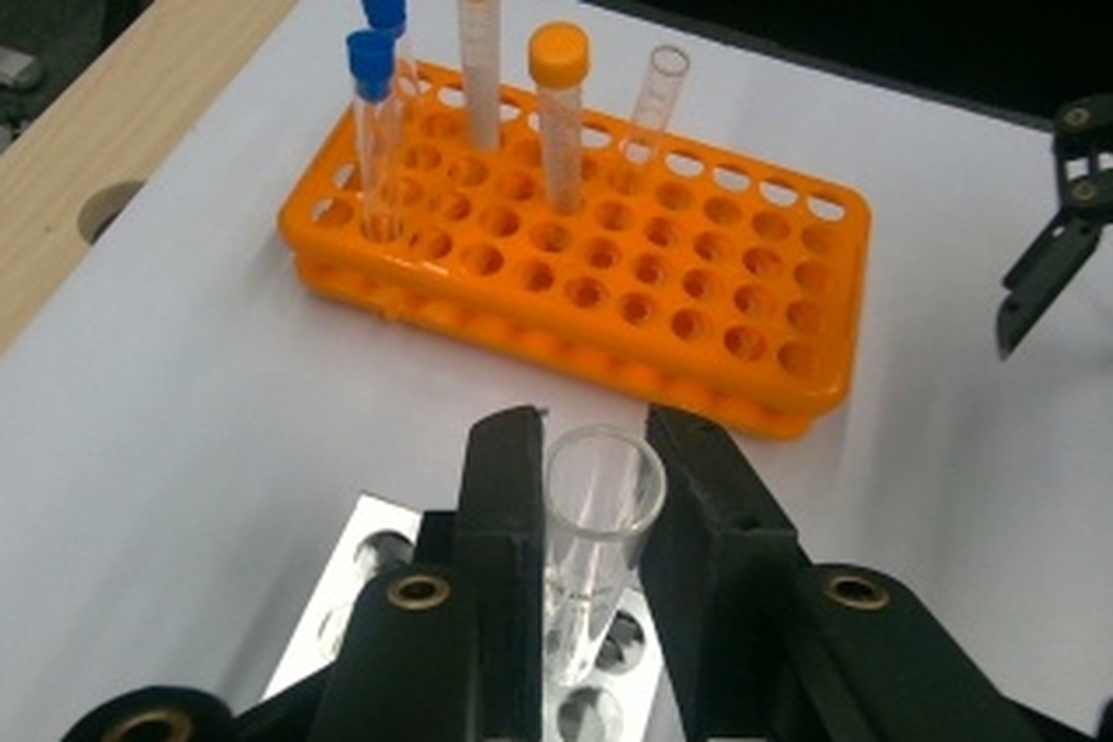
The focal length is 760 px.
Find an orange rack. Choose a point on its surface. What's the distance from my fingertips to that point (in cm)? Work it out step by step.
Where the fingertips would meet: pixel (586, 470), depth ≈ 11.4 cm
Orange rack: pixel (677, 292), depth ≈ 31.4 cm
Ahead = object depth − fingertip depth = 31.4 − 11.4 = 20.0 cm
Right of the fingertips ≈ 5.4 cm
Down from the fingertips ≈ -6.0 cm
Total distance = √(ahead² + right² + down²) = √(20.0² + 5.4² + (-6.0)²) = 21.6 cm
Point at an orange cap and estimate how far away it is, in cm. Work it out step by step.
Pixel: (561, 43)
Edges: (530, 54), (586, 54)
Size in the image = 586 − 530 = 56 px
Real size ≈ 1.9 cm
Distance from the camera = focal length × real size ÷ size in the image = 760 × 1.9 ÷ 56 = 25.8 cm
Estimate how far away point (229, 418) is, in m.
0.323
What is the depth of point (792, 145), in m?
0.428
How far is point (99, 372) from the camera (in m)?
0.329
